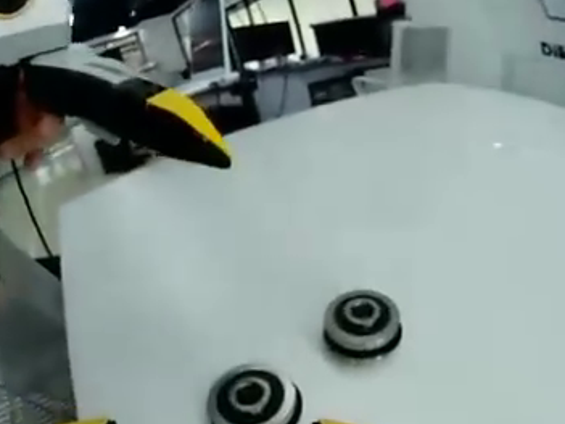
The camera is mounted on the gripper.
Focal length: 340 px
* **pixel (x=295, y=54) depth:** 288 cm
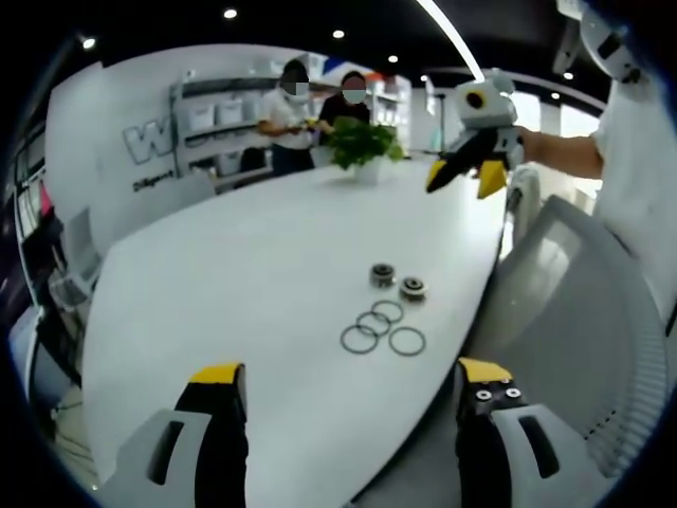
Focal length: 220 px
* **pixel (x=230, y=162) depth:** 199 cm
